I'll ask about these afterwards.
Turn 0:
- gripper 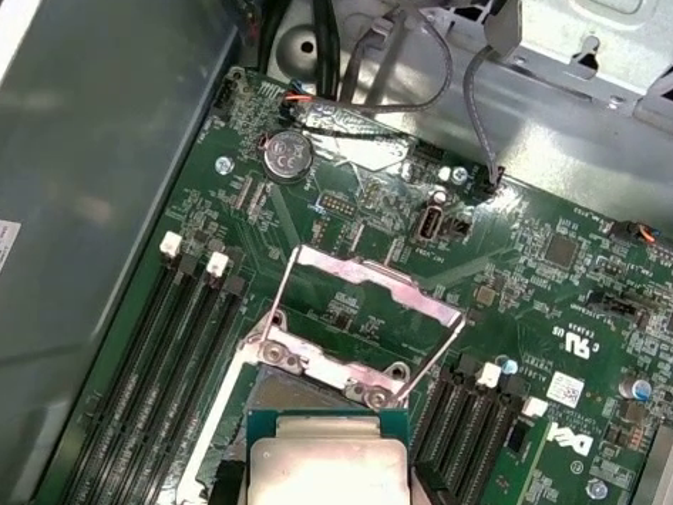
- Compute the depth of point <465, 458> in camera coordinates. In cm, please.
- 23.2 cm
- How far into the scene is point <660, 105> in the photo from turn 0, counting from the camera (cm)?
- 26.6 cm
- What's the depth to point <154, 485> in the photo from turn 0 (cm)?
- 22.5 cm
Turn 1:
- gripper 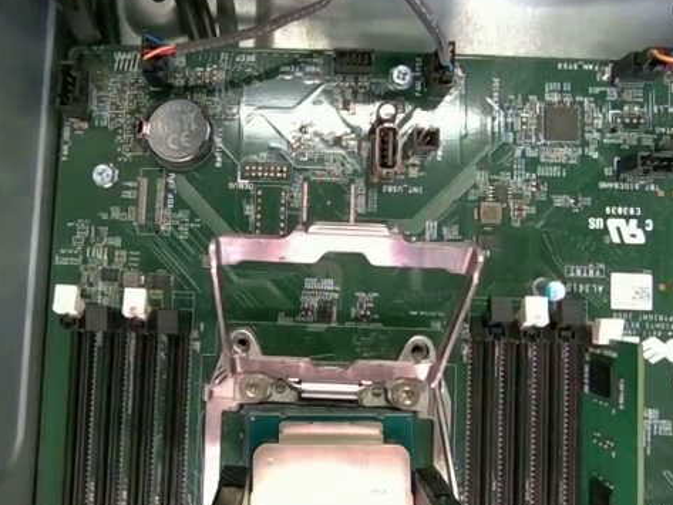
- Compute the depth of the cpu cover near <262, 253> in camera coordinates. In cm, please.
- 12.7 cm
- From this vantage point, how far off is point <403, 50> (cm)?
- 19.5 cm
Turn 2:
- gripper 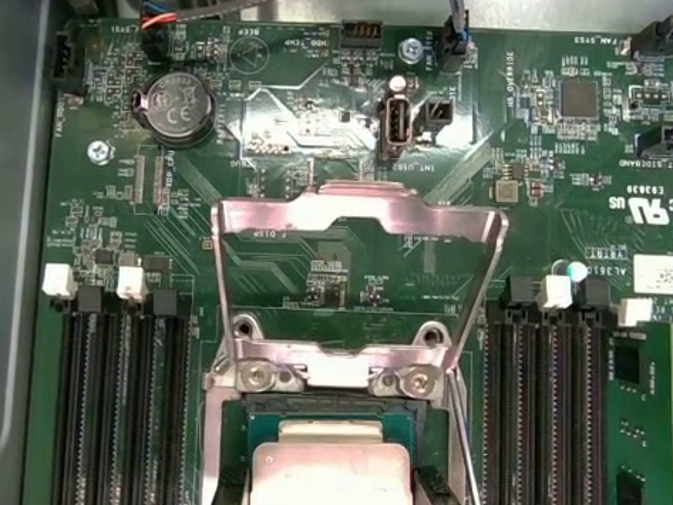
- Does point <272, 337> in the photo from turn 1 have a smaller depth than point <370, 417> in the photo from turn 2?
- no
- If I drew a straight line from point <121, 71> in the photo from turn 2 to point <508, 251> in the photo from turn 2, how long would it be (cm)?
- 13.1 cm
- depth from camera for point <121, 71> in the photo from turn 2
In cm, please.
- 17.0 cm
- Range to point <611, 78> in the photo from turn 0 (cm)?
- 16.8 cm
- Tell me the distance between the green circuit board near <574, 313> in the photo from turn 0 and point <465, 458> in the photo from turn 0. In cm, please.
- 7.6 cm
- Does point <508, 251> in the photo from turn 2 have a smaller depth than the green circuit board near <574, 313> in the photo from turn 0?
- yes
